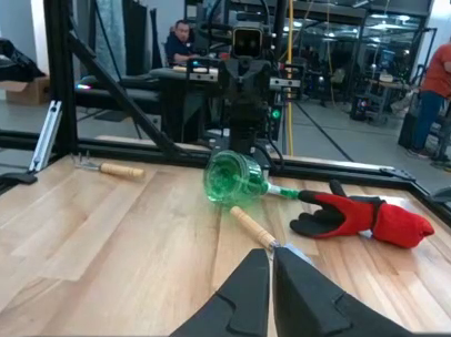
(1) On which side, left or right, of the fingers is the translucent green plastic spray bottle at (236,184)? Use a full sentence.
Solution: With the gripper as reference, the translucent green plastic spray bottle at (236,184) sits to the left.
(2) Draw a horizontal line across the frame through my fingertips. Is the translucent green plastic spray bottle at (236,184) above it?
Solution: Yes.
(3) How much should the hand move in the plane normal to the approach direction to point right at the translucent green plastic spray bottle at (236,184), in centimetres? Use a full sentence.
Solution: The alignment correction needed for the translucent green plastic spray bottle at (236,184) in gripper coordinates is 1.4 cm left and 11.2 cm down.
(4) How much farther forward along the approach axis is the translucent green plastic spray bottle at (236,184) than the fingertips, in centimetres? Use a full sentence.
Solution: Only counting the approach direction, the translucent green plastic spray bottle at (236,184) is forward of the fingertip plane by 42.9 cm.
